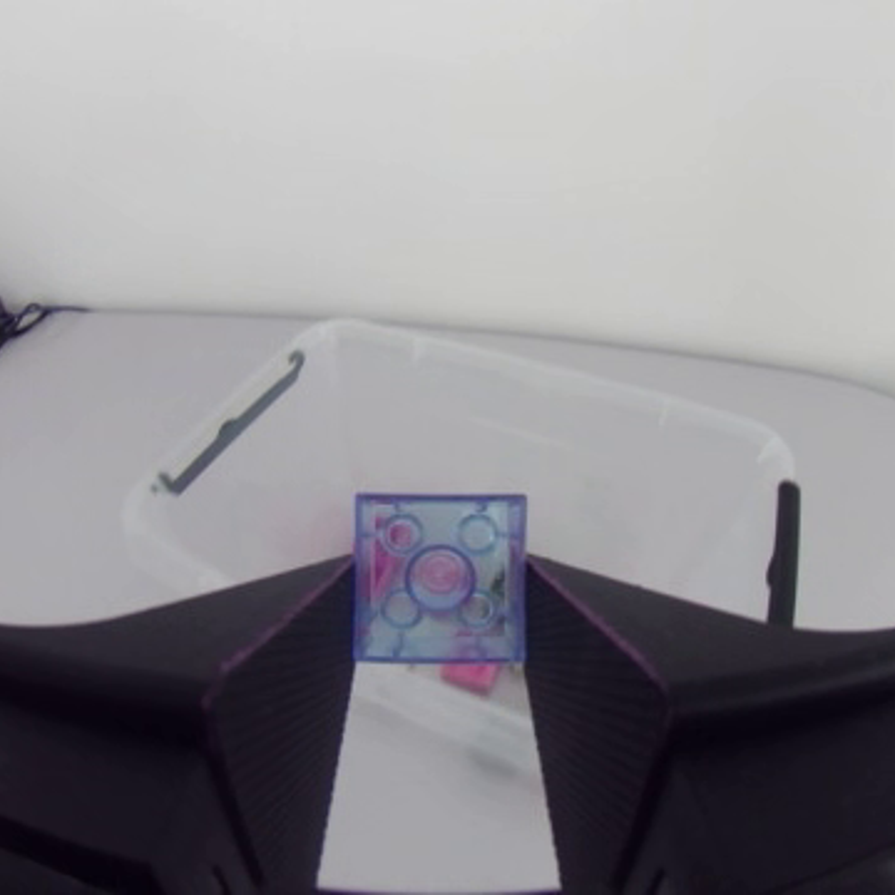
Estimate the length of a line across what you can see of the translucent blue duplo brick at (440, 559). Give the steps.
Real size ≈ 3.2 cm
Endpoints: (440, 495), (440, 665)
Apparent size = 665 - 495 = 170 px
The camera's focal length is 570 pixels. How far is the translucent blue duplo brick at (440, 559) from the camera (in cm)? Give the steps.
Depth = focal length × real size / apparent size = 570 × 3.2 / 170 = 10.7 cm
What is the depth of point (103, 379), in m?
0.620
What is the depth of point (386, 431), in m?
0.360
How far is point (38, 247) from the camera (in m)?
0.708
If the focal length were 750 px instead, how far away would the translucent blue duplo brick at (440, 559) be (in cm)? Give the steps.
Depth = focal length × real size / apparent size = 750 × 3.2 / 170 = 14.1 cm
